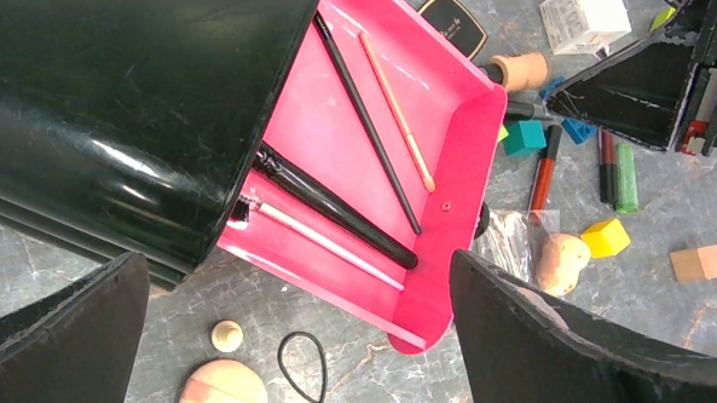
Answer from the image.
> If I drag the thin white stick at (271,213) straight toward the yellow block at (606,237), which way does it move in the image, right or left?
right
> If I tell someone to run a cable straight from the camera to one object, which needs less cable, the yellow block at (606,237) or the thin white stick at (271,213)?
the thin white stick
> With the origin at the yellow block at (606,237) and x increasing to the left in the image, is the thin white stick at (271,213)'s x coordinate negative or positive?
positive
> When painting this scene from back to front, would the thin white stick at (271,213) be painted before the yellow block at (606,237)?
no
